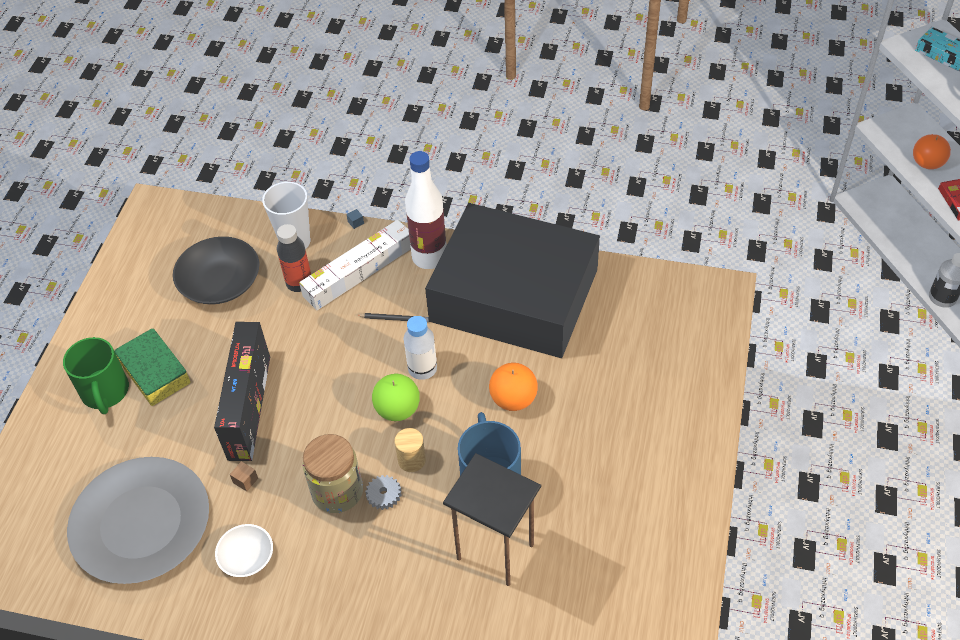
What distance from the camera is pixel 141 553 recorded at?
167.1 centimetres

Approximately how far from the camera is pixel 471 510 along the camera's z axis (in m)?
1.509

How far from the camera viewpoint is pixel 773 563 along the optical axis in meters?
2.354

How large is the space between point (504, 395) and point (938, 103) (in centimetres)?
125.9

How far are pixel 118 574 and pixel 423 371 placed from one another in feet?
1.739

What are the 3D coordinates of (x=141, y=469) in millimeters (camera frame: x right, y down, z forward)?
(-501, 221, 1745)

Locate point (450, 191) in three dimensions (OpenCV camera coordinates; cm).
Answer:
(-7.5, -32.7, 299.9)

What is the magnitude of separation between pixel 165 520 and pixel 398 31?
2033mm

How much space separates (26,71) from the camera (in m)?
3.336

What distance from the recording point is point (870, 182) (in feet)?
9.662

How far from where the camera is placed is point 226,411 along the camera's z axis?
67.07 inches

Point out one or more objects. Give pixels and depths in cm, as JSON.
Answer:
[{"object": "sponge", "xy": [152, 366], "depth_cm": 182.9}, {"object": "box", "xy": [242, 392], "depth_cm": 172.3}]

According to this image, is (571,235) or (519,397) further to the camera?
(571,235)

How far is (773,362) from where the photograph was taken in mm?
2647

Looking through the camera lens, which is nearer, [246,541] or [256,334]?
[246,541]

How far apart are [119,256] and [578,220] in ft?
4.130

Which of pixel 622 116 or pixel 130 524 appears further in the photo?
pixel 622 116

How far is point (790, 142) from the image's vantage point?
306.2 cm
